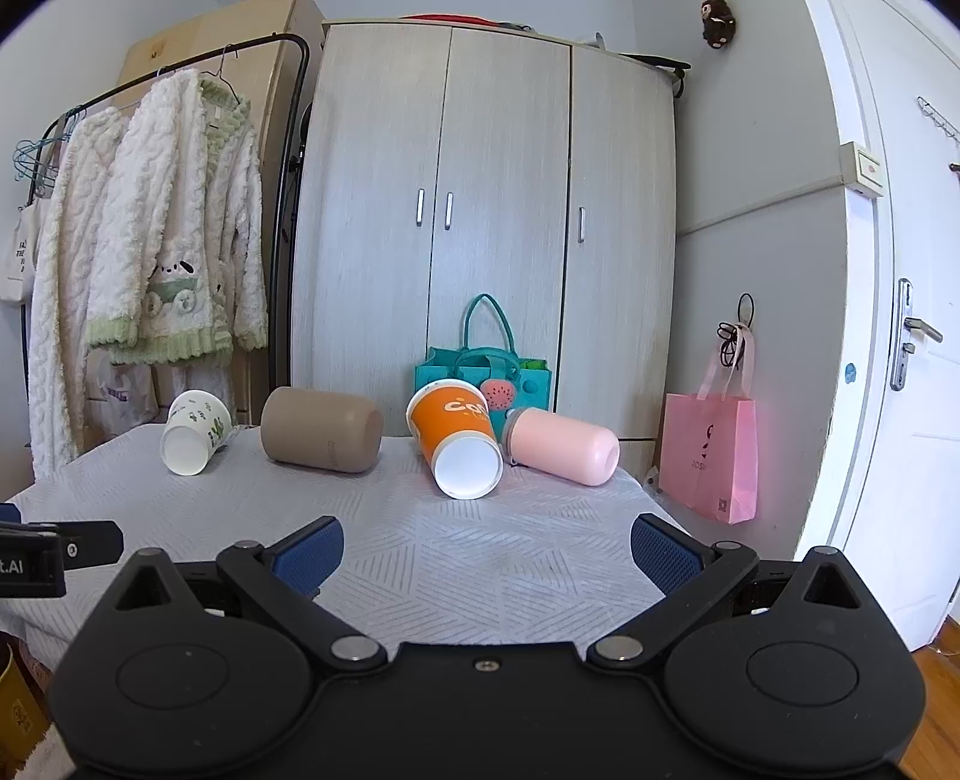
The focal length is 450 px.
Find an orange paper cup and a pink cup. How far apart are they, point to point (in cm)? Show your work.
Orange paper cup: pixel (448, 415), depth ≈ 40.0 cm
Pink cup: pixel (541, 440), depth ≈ 44.0 cm
Gap across the image ≈ 9.2 cm
Depth gap = 44.0 - 40.0 = 4.0 cm
Distance = √(gap across the image² + depth gap²) = √(9.2² + 4.0²) = 10.0 cm
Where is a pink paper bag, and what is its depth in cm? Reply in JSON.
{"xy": [708, 453], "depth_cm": 89.7}
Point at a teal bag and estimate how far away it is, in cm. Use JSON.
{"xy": [531, 386], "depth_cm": 94.7}
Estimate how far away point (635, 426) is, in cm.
125.0
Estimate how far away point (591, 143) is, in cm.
103.2
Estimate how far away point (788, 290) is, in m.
0.720
